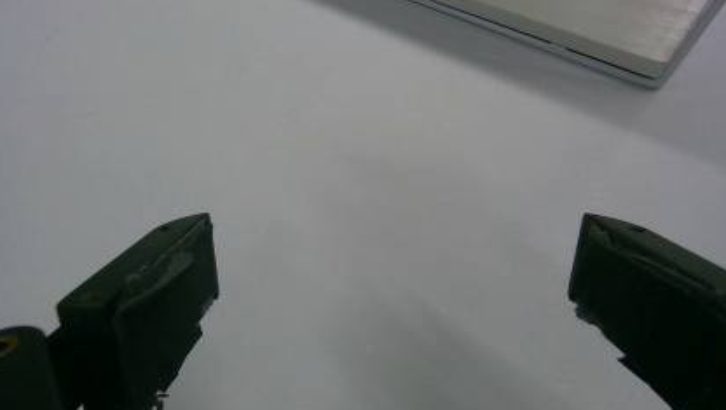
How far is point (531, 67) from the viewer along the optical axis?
0.750 ft

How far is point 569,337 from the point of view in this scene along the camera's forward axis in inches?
5.28

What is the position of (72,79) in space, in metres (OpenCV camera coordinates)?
(-0.180, -0.078, 0.231)

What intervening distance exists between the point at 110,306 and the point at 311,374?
8.6 centimetres

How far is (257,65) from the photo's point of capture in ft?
0.778

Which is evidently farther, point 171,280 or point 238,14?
point 238,14

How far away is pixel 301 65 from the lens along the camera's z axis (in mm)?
236

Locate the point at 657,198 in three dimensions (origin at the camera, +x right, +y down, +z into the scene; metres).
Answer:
(0.131, -0.003, 0.169)

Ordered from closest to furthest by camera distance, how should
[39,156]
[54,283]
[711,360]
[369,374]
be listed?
[711,360], [369,374], [54,283], [39,156]

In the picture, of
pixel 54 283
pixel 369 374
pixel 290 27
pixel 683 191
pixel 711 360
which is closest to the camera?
pixel 711 360

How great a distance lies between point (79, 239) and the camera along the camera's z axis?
0.532 feet

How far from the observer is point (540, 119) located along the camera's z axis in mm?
202

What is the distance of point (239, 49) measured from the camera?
24.8cm

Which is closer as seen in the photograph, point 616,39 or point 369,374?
point 369,374

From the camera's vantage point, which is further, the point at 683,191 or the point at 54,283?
the point at 683,191

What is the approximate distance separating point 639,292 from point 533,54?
0.206m

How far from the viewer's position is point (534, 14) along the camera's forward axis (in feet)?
0.766

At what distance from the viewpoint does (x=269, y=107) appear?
0.213m

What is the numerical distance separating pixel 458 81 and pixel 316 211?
120mm

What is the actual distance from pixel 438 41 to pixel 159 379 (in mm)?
245

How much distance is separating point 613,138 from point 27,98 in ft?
1.075

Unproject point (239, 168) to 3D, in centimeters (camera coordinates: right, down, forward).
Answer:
(-6.0, -1.8, 18.5)

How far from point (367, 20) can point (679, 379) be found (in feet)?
0.866
